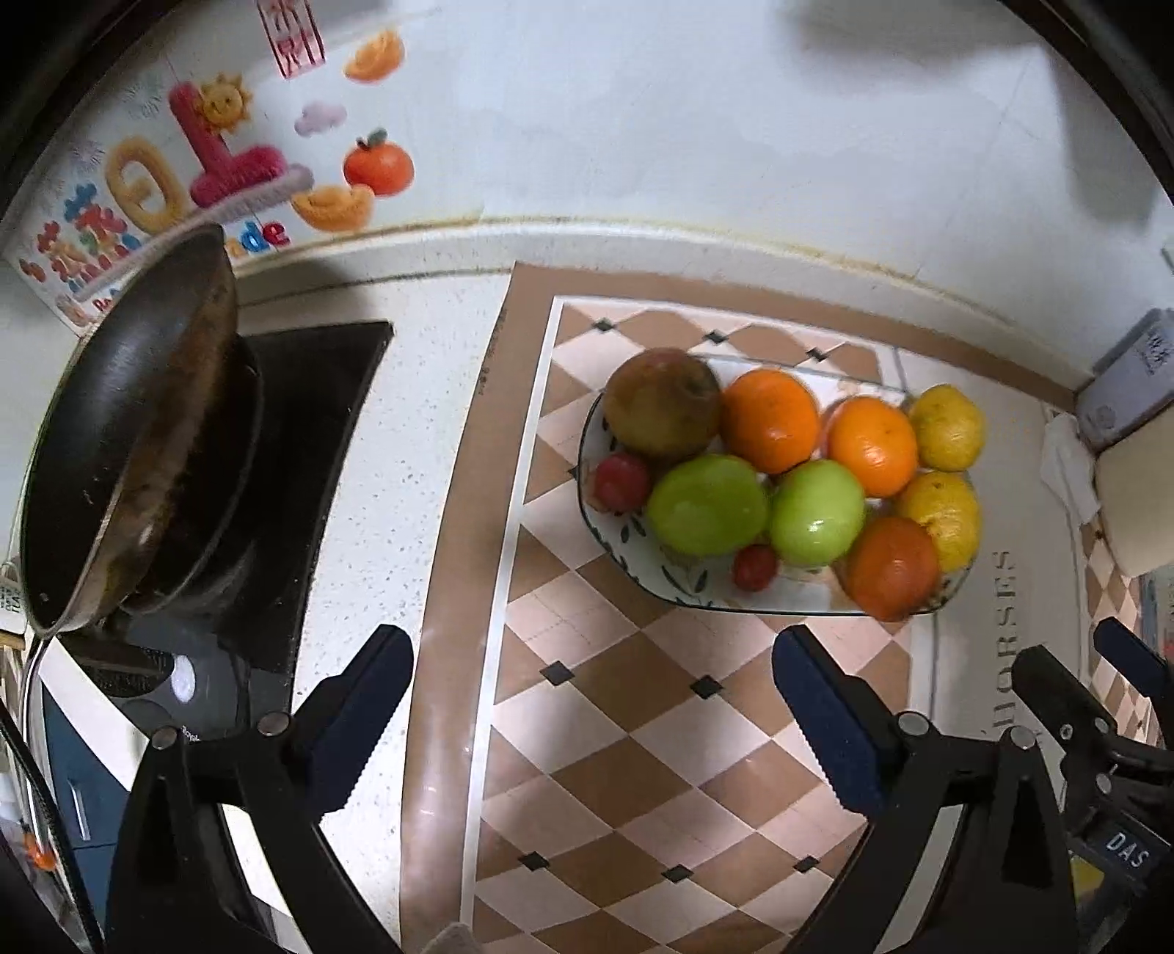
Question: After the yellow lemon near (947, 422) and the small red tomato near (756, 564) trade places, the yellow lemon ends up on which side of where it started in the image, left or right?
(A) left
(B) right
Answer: (A) left

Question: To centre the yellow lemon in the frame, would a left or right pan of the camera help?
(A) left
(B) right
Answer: (B) right

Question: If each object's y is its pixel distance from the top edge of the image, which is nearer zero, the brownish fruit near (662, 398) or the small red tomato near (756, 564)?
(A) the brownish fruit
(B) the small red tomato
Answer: (A) the brownish fruit

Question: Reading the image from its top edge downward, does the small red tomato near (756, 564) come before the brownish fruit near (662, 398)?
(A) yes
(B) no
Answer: (B) no

